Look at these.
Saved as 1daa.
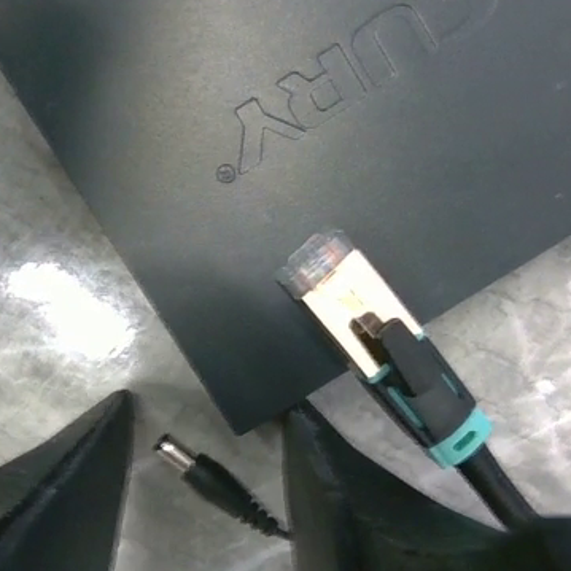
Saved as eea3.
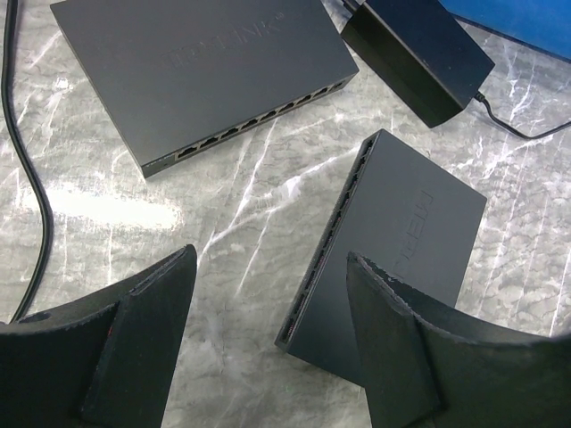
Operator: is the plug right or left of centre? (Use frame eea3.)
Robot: right
